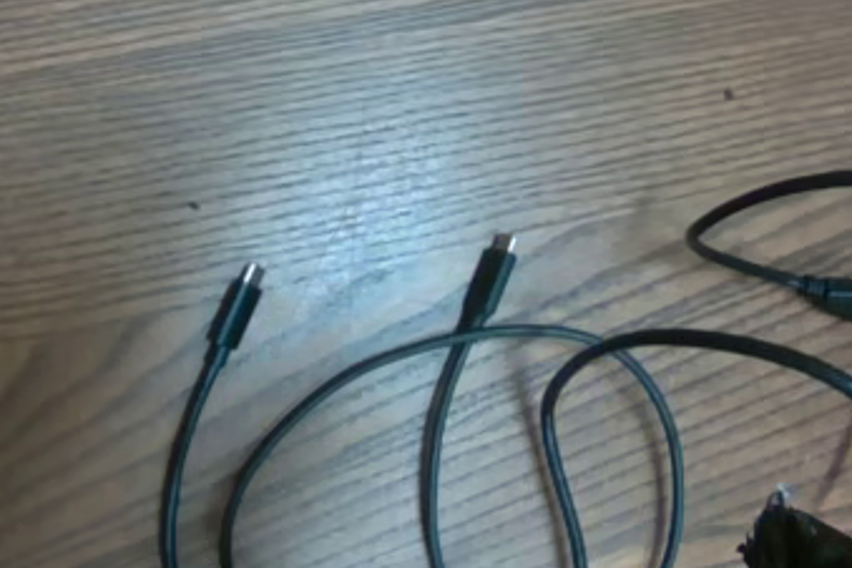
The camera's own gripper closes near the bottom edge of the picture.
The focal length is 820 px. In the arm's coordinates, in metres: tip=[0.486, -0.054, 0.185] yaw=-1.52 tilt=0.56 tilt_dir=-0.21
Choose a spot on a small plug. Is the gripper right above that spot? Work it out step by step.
Small plug: at (850, 300)
Spot straight below the gripper: (271, 397)
Offset right in the picture ≈ 0.214 m
Offset up in the picture ≈ 0.036 m
Picture right, in the arm's axes = (cos(yaw), sin(yaw)) = (cos(-1.52), sin(-1.52)) = (0.051, -0.999)
Picture up, in the arm's axes = (-sin(yaw), cos(yaw)) = (0.999, 0.051)
Move = offset right × picture right + offset up × picture up = 0.214 × (0.051, -0.999) + 0.036 × (0.999, 0.051) = (0.047, -0.212) m
New position = tip + move = (0.486, -0.054) + (0.047, -0.212) = (0.533, -0.266) m
Distance to move = √(0.047² + (-0.212)²) = 0.217 m
Lined up (within 0.02 m)? 0.217 ≥ 0.02, so no
